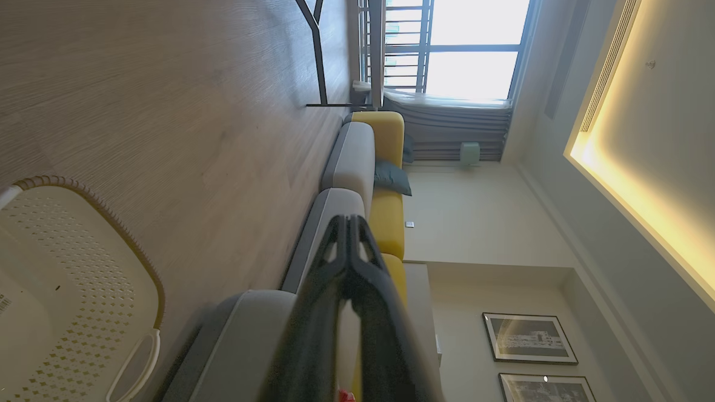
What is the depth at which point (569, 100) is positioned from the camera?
2929 mm

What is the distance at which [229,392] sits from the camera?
0.610 m

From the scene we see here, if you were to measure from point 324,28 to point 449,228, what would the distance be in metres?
2.136

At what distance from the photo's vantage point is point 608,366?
6.840 feet

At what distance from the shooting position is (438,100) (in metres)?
3.638

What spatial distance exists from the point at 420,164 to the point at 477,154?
2.427ft

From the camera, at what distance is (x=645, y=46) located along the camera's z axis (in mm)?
2032

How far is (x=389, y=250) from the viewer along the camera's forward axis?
239.4cm

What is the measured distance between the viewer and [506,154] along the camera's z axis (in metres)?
3.879

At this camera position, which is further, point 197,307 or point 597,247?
point 597,247

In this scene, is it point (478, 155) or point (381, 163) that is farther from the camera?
point (478, 155)

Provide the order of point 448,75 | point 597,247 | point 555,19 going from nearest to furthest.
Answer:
point 597,247, point 555,19, point 448,75

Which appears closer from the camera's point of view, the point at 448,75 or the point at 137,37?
the point at 137,37

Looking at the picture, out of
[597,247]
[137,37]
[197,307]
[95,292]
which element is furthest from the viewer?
[597,247]

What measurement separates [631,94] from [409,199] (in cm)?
210.8

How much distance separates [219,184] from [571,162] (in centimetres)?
307.3

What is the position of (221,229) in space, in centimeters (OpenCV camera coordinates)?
(-42.0, 8.8, 91.1)

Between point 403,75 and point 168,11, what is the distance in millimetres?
3360

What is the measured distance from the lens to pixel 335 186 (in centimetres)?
210.5

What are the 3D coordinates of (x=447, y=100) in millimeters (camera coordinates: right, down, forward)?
(1117, -1263, 3644)

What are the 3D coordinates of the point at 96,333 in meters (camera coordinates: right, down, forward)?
(-0.398, 0.204, 0.440)

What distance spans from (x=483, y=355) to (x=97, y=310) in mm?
2481

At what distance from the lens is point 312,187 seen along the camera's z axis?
197.2cm
